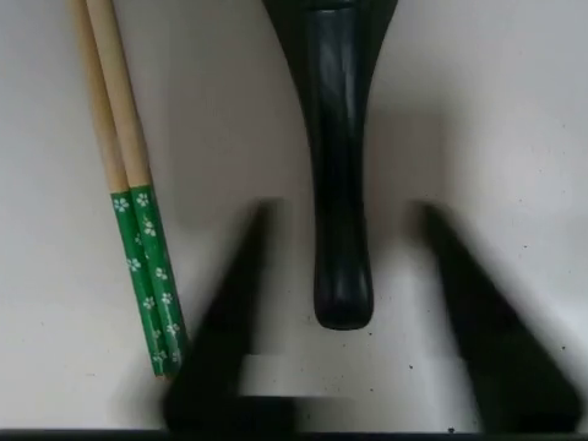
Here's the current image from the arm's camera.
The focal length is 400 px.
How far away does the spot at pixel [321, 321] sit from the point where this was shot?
13.4 cm
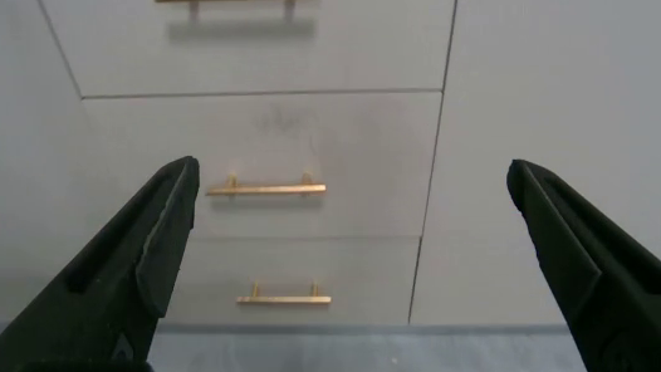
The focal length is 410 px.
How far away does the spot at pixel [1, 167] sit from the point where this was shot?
53.7 cm
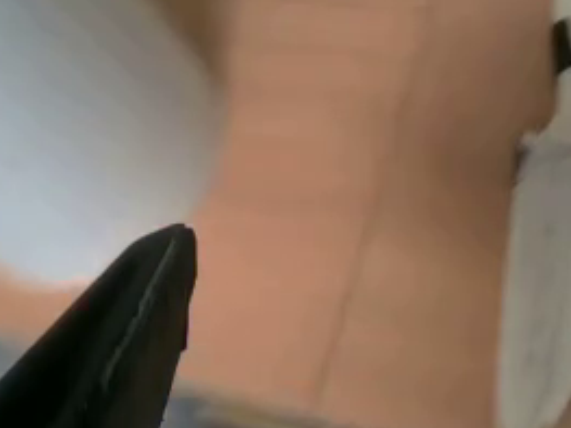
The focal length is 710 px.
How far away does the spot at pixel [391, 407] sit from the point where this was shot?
33.1 cm
